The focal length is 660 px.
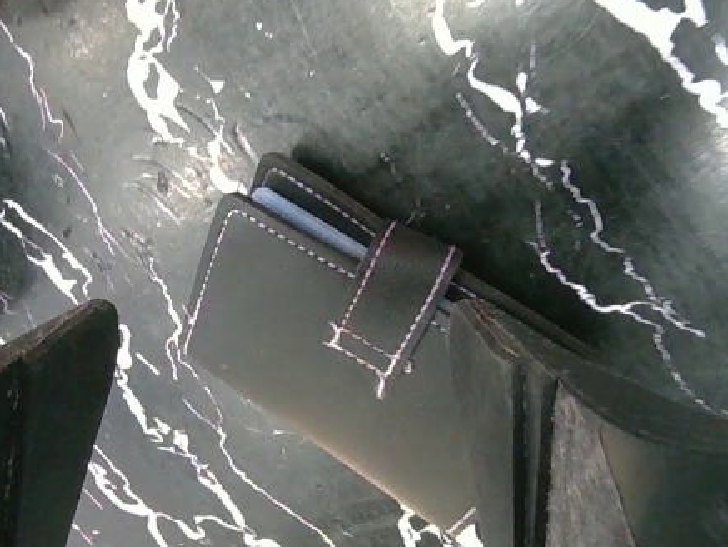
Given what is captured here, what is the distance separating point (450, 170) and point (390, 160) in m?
0.016

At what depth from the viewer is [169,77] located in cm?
18.7

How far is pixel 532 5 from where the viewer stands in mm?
146

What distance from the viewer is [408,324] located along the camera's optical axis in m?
0.168

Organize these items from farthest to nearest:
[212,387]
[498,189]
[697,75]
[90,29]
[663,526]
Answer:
1. [212,387]
2. [90,29]
3. [498,189]
4. [697,75]
5. [663,526]

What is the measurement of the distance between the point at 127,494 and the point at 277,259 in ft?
0.550

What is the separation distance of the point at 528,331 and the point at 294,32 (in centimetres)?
9.9

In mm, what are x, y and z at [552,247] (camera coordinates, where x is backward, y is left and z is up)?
(-169, -47, 7)

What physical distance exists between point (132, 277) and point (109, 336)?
0.298ft

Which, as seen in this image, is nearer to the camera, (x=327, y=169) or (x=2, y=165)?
(x=327, y=169)

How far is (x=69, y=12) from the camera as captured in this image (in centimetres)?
18.9

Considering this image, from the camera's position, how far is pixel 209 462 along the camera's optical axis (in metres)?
0.253

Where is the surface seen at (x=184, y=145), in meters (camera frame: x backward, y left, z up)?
(-0.195, 0.055, 0.039)

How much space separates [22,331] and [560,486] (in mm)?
237

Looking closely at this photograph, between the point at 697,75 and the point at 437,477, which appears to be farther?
the point at 437,477

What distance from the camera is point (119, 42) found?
0.615 feet

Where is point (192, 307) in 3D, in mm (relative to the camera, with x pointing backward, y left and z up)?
(-193, 51, -10)

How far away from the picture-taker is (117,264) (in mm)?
226

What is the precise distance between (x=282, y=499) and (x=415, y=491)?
7.0 centimetres

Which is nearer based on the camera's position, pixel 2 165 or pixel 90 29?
pixel 90 29

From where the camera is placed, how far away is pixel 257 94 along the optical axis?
0.179 metres

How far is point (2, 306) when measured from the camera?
0.260 m

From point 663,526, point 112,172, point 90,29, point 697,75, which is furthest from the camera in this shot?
point 112,172
